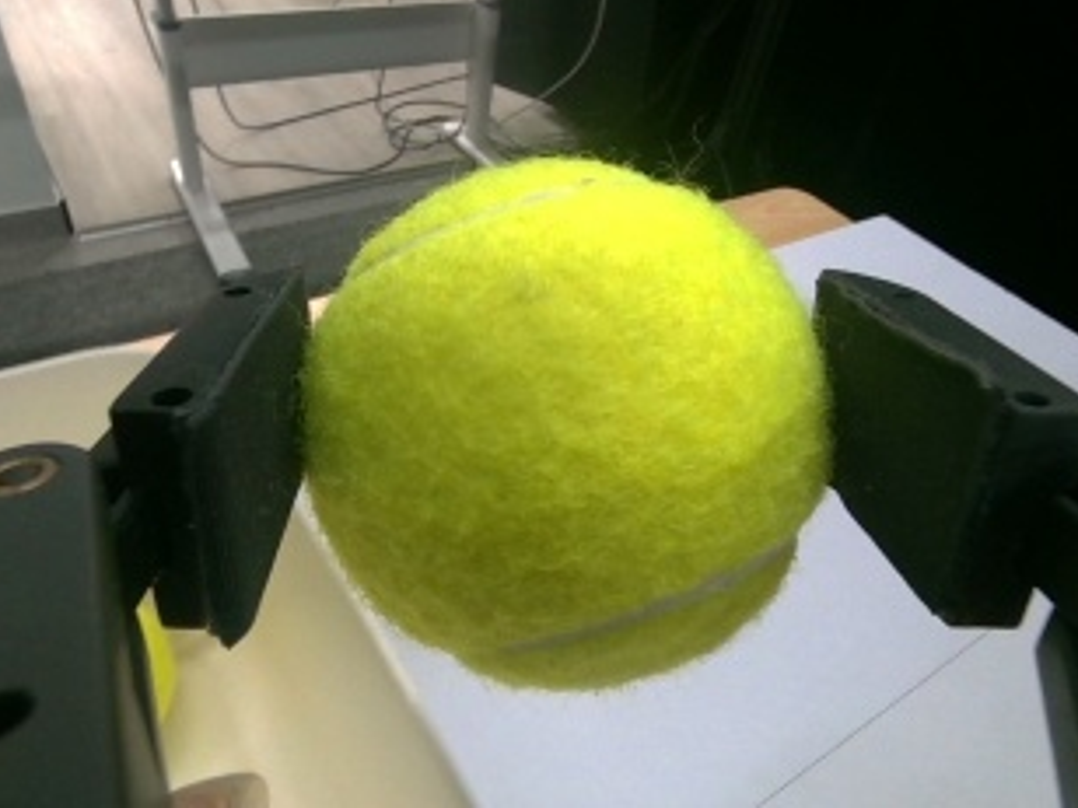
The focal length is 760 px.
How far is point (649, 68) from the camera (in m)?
1.837
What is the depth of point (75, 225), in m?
1.684
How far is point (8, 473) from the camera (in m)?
0.073
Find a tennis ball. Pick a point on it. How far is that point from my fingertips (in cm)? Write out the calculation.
Where the fingertips would meet: at (543, 354), depth ≈ 10.8 cm
Tennis ball: at (565, 379), depth ≈ 8.6 cm
Ahead = object depth − fingertip depth = 8.6 − 10.8 = -2.2 cm
Right of the fingertips ≈ 0.2 cm
Down from the fingertips ≈ 0.4 cm
Straight-line distance = √(ahead² + right² + down²) = √((-2.2)² + 0.2² + 0.4²) = 2.2 cm
